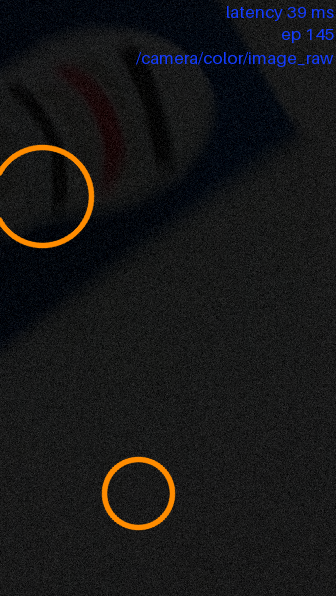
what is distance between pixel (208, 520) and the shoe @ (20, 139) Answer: ~17.3 centimeters.
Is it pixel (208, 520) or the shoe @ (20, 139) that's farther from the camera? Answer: Pixel (208, 520).
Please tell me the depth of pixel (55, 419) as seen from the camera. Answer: ~31.5 centimeters.
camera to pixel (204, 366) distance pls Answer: ~33.4 centimeters.
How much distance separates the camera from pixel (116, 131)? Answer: ~26.0 centimeters.
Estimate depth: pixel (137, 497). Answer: ~33.0 centimeters.
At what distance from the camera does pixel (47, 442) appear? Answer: ~31.5 centimeters.
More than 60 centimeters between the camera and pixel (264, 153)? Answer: Nope.
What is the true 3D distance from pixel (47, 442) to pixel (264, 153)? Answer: ~13.3 centimeters.
